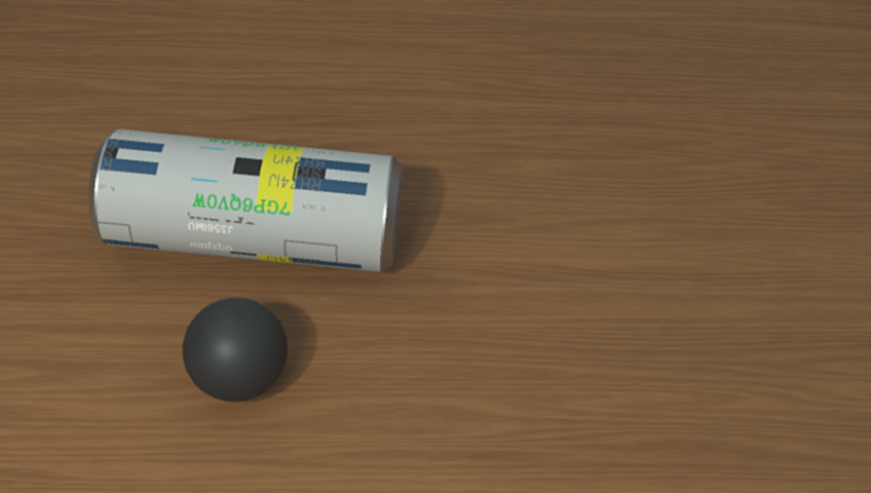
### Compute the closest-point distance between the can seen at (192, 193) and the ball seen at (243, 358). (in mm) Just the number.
32

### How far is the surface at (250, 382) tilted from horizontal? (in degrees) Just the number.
79

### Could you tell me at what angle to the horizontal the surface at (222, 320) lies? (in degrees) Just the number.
10

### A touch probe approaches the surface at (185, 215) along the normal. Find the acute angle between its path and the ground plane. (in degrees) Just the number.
27

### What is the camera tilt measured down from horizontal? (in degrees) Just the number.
48

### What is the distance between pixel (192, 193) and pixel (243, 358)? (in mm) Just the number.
85

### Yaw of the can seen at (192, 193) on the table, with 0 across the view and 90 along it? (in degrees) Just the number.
4

